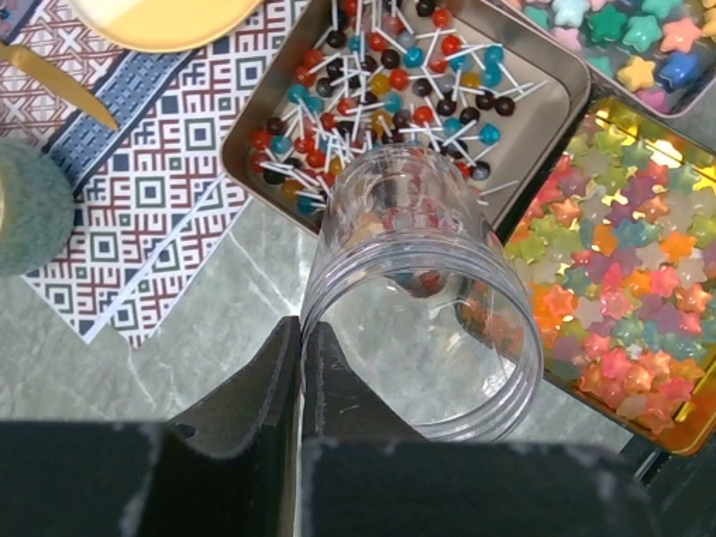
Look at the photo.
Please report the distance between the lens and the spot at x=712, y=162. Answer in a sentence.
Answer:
In camera coordinates, the spot at x=712, y=162 has a depth of 35.5 centimetres.
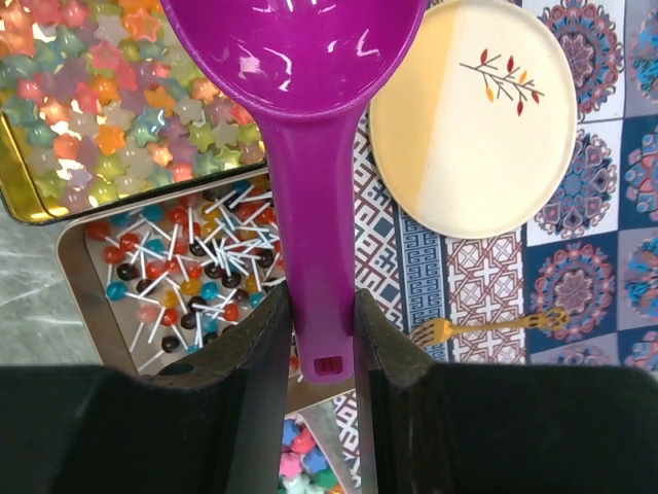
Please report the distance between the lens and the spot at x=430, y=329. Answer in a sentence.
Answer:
In camera coordinates, the spot at x=430, y=329 has a depth of 39.0 centimetres.
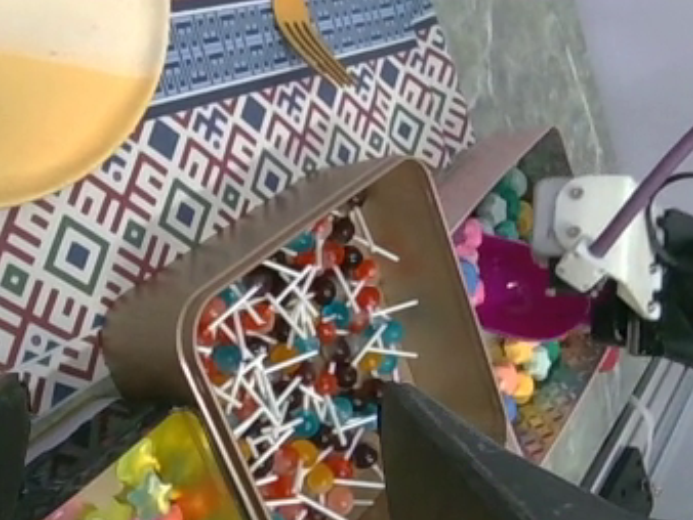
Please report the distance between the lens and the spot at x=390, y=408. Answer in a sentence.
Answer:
In camera coordinates, the spot at x=390, y=408 has a depth of 14.8 centimetres.
